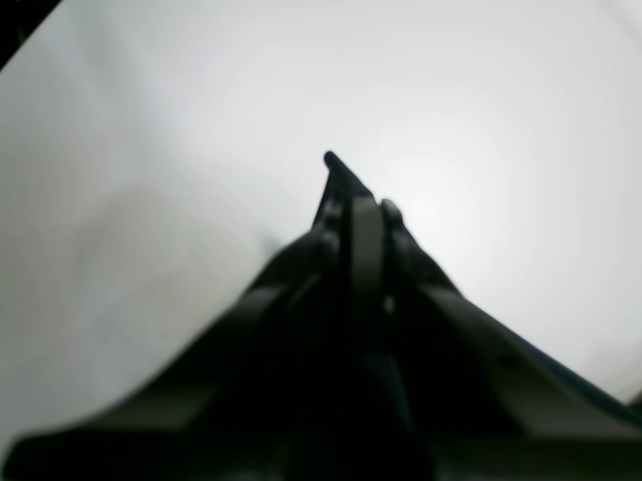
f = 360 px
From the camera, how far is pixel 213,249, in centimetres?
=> 17.2
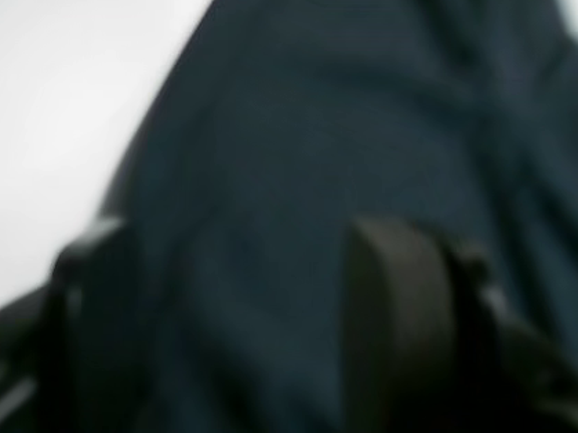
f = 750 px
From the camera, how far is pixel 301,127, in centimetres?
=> 23.2
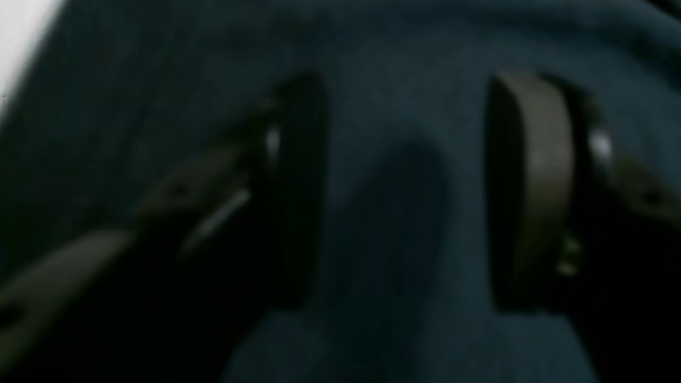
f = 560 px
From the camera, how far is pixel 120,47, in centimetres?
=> 10.8
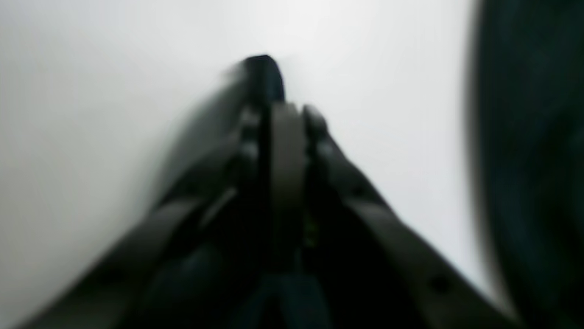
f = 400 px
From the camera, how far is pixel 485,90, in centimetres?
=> 20.6
